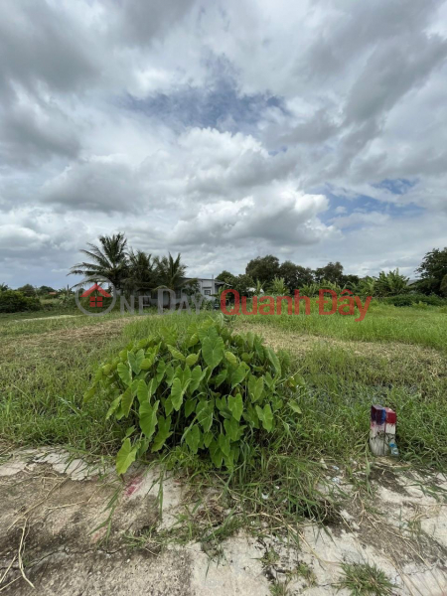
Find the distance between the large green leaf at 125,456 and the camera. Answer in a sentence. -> It's 2.07 m away.
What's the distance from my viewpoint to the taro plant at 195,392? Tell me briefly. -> Around 2.32 m.
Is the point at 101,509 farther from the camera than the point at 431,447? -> no
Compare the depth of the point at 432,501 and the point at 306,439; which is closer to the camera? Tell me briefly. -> the point at 432,501
